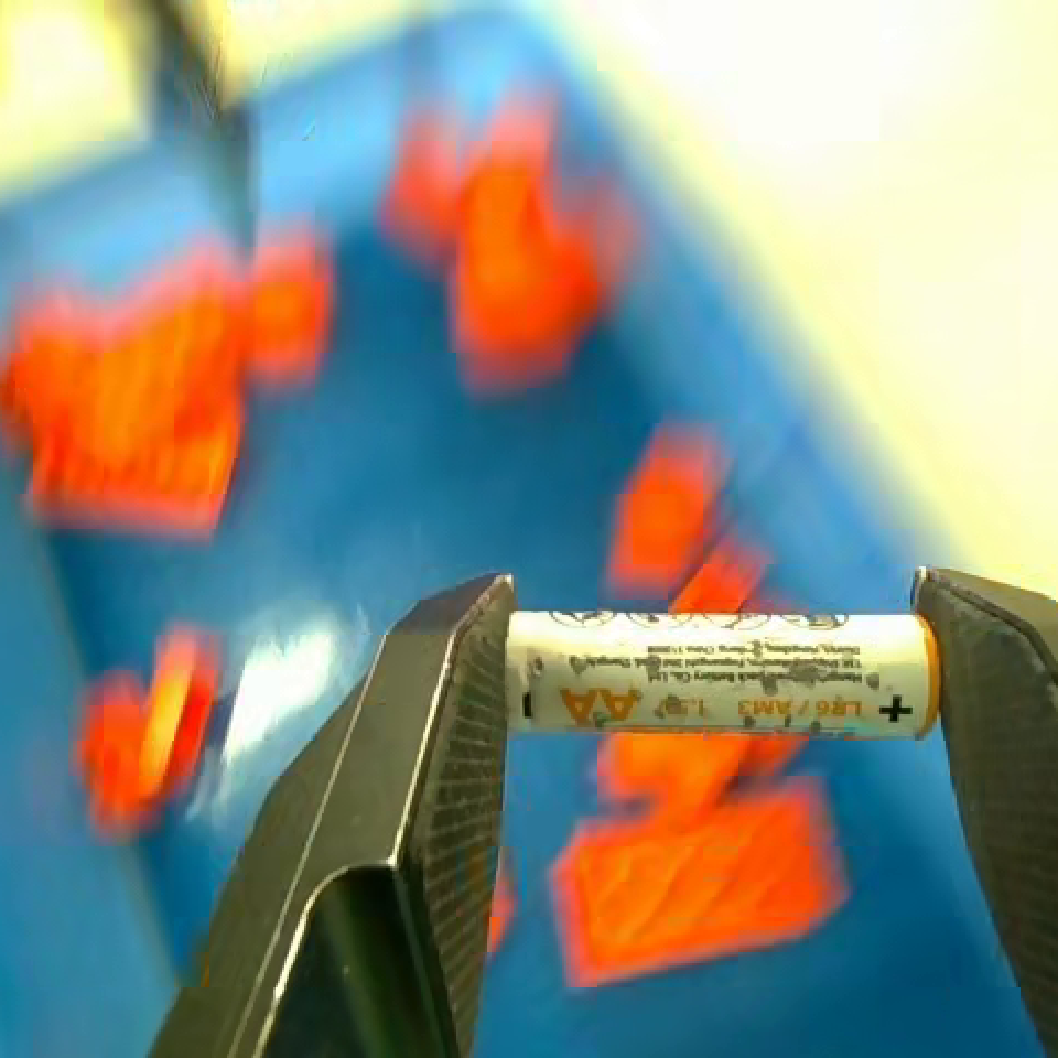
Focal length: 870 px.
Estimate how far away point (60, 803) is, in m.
0.20
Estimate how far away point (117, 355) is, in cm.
25.2
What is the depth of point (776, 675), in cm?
9.3
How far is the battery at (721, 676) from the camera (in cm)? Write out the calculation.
Actual span ≈ 1.3 cm
Endpoints: (721, 731), (722, 616)
Span in pixels = √((722 − 721)² + (731 − 616)²) = 115 px
Depth = focal length × actual span / span in pixels = 870 × 1.3 / 115 = 9.8 cm
